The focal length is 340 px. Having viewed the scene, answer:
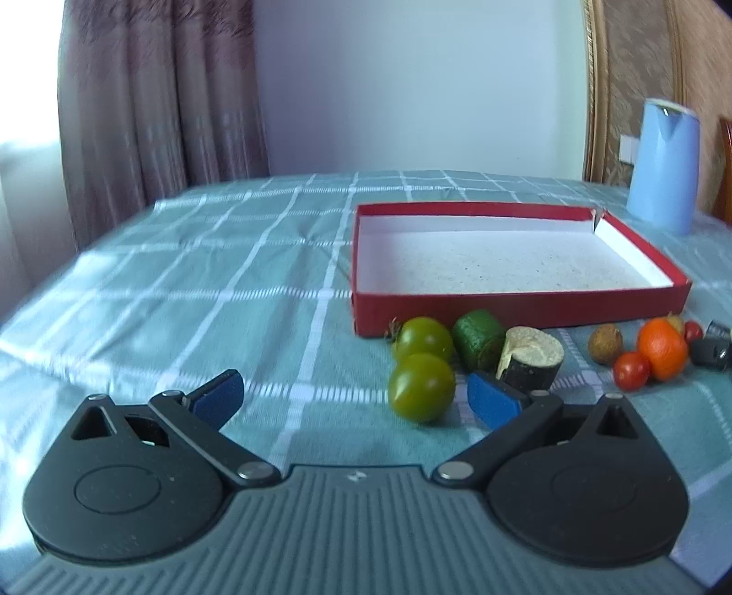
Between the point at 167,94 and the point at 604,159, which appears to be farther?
the point at 604,159

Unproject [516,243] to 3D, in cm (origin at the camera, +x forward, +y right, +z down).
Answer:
(34.2, 17.4, -5.1)

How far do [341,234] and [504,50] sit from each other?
1025 mm

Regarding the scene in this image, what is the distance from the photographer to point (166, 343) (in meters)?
0.23

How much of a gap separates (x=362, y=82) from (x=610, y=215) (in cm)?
103.2

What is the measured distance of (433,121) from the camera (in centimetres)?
108.0

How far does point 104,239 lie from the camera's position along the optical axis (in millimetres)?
458

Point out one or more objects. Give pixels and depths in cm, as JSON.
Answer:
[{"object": "green tomato", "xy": [421, 387], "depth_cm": 15.3}, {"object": "red tray", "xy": [517, 316], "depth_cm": 21.3}, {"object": "green chunk", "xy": [478, 339], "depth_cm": 18.3}]

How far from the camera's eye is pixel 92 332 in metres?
0.24

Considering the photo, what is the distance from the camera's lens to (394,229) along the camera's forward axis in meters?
0.38

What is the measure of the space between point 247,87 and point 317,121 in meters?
0.34

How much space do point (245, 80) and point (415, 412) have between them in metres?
1.41

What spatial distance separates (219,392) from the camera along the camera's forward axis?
0.365 ft

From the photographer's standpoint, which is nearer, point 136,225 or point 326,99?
point 136,225

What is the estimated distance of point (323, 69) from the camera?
42.59 inches

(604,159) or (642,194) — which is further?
(604,159)

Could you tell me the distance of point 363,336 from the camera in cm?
22.6

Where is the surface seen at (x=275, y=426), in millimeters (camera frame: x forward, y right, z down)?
(164, -43, 71)
